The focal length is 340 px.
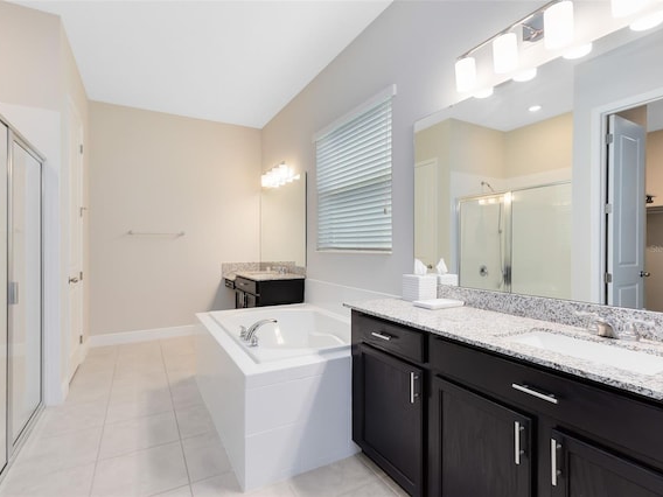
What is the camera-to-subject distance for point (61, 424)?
2.10 meters

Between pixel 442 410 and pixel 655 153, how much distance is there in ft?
3.78

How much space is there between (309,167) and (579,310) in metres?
2.55

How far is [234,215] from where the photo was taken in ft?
14.6

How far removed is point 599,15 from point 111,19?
9.45ft

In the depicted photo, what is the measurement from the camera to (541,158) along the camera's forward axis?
154cm

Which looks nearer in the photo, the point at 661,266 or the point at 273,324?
the point at 661,266

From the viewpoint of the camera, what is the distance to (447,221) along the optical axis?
194cm

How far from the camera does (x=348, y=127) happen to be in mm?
2777

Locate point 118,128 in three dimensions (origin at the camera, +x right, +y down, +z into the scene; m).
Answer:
(-2.41, -1.35, 3.76)

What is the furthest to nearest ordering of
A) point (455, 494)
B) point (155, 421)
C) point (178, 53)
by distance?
point (178, 53), point (155, 421), point (455, 494)

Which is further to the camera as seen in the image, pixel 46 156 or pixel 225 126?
pixel 225 126

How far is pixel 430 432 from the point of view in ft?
4.45

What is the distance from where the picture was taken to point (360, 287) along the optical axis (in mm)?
2675

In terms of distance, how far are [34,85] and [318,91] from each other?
2169 mm

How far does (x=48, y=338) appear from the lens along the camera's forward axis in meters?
2.32

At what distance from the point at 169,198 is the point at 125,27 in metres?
1.95

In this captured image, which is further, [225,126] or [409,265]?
[225,126]

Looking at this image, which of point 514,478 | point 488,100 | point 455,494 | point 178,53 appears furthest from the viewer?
point 178,53

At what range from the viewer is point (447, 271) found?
196 cm

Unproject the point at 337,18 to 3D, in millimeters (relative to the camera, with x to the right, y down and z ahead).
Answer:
(42, -1632, 2416)

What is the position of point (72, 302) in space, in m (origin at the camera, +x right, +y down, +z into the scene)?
(-2.22, 0.47, 2.84)

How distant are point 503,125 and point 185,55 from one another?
2570 millimetres
